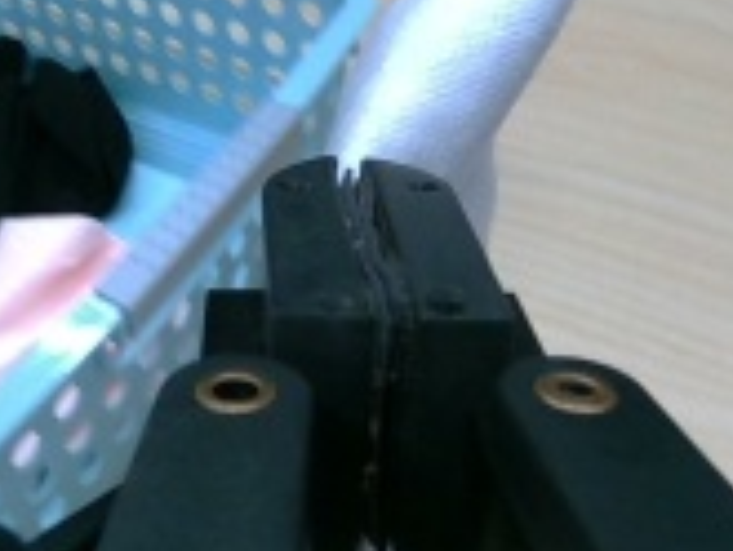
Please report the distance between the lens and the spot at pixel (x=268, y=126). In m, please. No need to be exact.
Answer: 0.26 meters
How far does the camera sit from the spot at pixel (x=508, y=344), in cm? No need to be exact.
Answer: 8 centimeters
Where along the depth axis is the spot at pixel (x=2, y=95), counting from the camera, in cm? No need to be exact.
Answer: 37 centimeters
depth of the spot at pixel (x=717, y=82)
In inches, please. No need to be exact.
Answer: 16 inches
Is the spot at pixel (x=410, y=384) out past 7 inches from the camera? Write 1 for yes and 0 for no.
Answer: 0
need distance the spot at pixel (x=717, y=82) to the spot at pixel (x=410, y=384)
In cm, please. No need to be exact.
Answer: 36 centimeters
